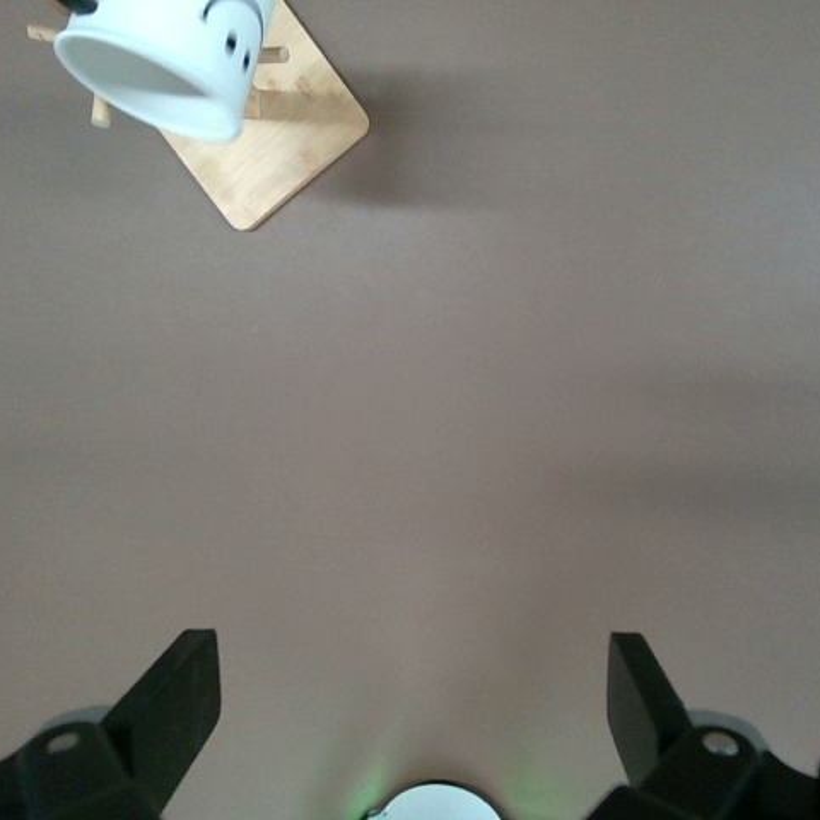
### The cup at column 173, row 64 is on the left or the right of the end effector?
left

### Along the direction of approach, how far does the cup at column 173, row 64 lie ahead of the tips in cm? Digits only.
17.5

